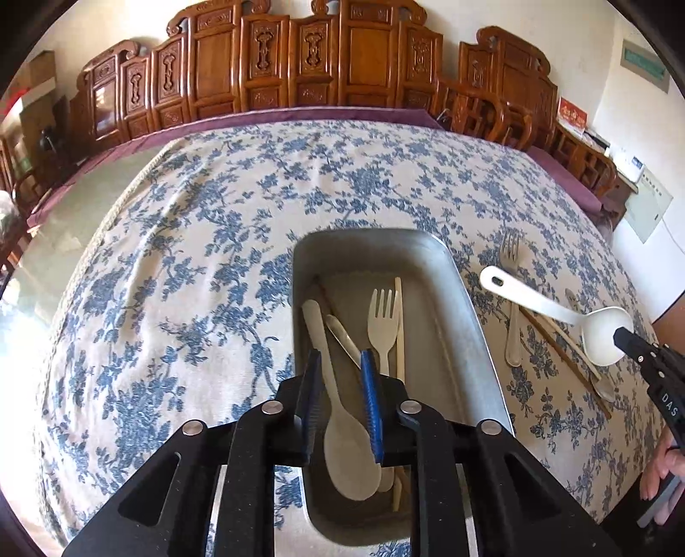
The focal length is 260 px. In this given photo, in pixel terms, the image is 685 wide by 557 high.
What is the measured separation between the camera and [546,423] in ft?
0.53

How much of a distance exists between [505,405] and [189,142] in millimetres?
674

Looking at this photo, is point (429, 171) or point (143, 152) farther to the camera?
point (143, 152)

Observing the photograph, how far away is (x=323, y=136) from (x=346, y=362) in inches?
17.27

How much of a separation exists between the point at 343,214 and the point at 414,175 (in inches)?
6.42

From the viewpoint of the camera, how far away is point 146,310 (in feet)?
0.68

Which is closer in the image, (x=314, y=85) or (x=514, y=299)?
(x=514, y=299)

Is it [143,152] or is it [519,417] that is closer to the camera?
[519,417]

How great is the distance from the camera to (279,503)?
0.423ft

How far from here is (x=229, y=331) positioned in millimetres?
203

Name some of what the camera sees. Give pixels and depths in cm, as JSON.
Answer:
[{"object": "metal utensil", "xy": [343, 339], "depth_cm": 20.4}, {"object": "blue floral tablecloth", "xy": [193, 266], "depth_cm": 24.2}, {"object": "cream plastic spoon", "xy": [343, 433], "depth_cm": 15.8}, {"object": "cream plastic fork", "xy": [383, 324], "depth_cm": 20.5}, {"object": "rectangular metal tray", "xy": [465, 300], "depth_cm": 17.3}]

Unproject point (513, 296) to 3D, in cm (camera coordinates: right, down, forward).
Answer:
(11.5, 0.3, 14.9)

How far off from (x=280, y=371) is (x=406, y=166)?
365 millimetres

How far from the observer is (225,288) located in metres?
0.23

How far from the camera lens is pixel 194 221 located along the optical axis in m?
0.28

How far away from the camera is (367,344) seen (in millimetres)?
203

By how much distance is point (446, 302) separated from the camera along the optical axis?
20.4 cm

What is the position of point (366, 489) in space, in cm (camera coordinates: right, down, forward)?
(1.4, 11.7, 12.3)
